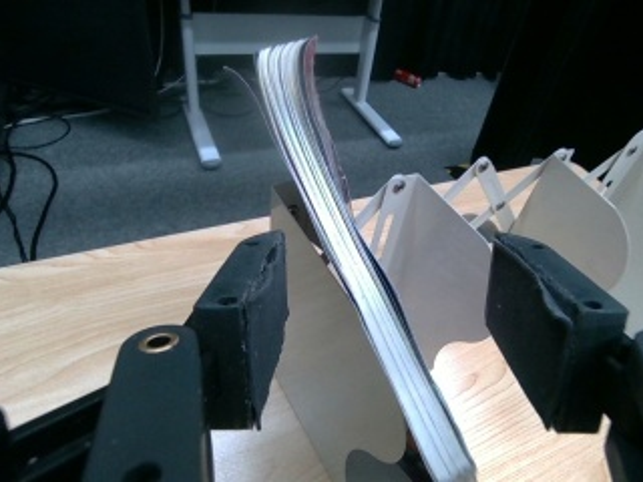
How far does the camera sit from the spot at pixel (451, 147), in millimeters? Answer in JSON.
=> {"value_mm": 1902}
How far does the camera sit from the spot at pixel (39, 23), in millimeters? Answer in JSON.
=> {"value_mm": 1434}
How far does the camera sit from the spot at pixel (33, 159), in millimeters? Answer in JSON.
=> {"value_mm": 1489}
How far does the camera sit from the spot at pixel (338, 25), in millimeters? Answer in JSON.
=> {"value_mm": 1774}
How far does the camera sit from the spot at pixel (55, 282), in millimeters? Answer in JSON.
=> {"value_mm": 378}
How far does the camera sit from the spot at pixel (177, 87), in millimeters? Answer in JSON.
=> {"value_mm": 1889}
